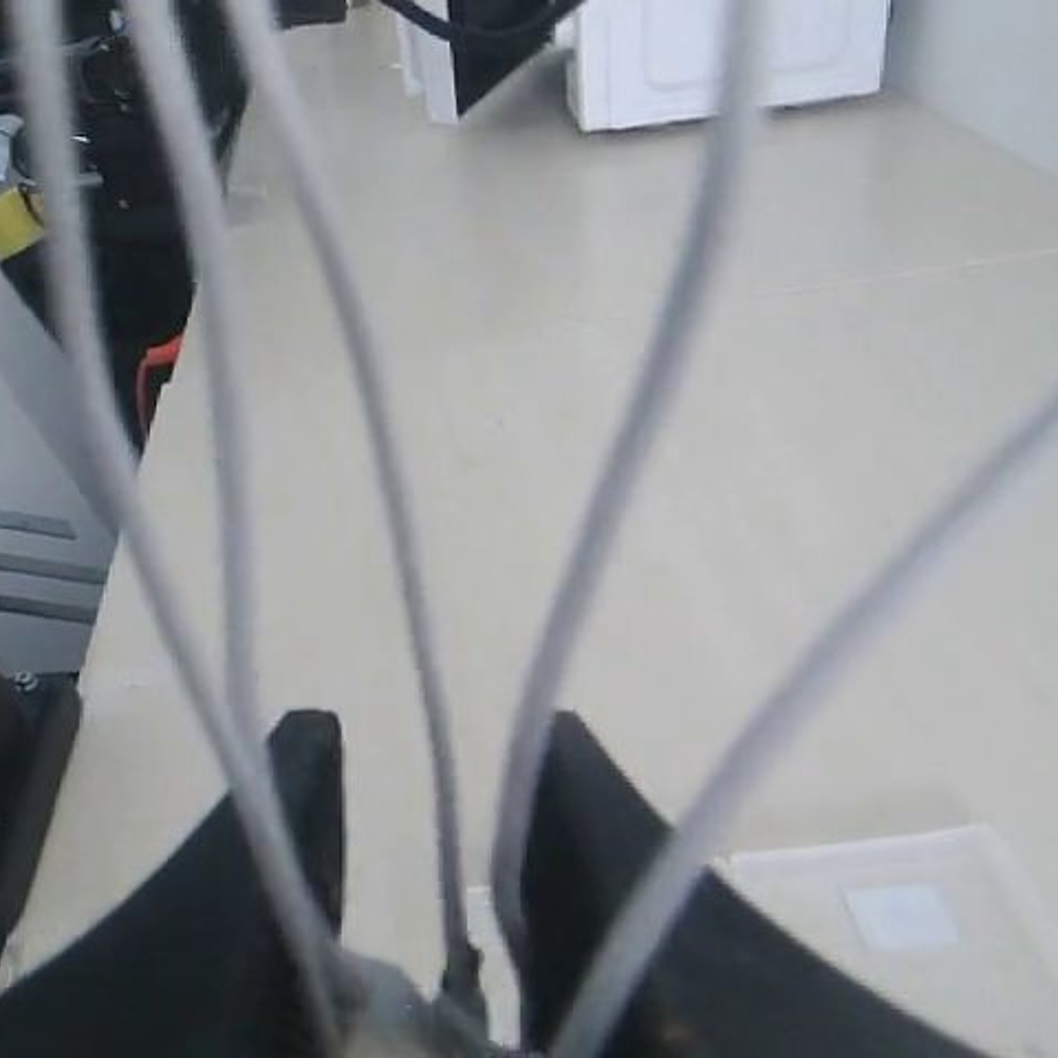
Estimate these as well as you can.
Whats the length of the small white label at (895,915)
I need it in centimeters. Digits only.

3.1

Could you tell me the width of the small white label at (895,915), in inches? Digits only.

0.9

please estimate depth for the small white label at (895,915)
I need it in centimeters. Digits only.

37.6

